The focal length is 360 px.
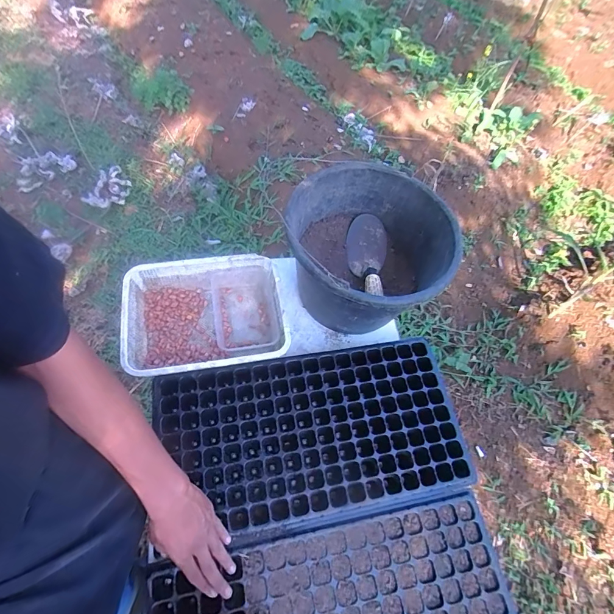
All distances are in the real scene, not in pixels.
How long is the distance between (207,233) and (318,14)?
4.958ft

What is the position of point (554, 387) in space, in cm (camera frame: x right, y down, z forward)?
(92.7, 30.1, 135.6)

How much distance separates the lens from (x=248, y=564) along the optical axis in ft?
1.711

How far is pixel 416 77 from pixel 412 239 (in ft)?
5.841

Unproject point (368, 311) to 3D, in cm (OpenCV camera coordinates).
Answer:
(10.5, 0.8, 61.5)

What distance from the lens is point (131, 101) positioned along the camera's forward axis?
1928 mm

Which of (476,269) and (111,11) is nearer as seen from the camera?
(476,269)

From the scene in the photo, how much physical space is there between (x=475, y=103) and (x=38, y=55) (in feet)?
7.589

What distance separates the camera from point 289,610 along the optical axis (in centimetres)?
50.2

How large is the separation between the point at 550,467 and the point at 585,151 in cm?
167.0

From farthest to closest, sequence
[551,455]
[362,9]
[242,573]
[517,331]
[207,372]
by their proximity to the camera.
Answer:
[362,9] → [517,331] → [551,455] → [207,372] → [242,573]

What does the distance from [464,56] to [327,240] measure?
6.475 ft

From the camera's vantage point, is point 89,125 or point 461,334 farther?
point 89,125

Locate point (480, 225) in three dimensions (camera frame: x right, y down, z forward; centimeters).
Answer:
(84.3, -39.4, 175.1)

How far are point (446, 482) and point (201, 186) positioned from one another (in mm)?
1653

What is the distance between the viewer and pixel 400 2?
209.7 cm

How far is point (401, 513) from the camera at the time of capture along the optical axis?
1.883ft

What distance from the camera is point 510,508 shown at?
3.876ft

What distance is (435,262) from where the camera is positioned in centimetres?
66.8

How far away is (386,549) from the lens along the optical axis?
21.52 inches

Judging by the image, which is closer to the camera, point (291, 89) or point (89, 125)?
point (89, 125)

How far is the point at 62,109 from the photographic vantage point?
1.793m

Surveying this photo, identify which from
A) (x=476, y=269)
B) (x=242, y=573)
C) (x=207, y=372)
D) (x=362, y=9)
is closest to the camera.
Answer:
(x=242, y=573)
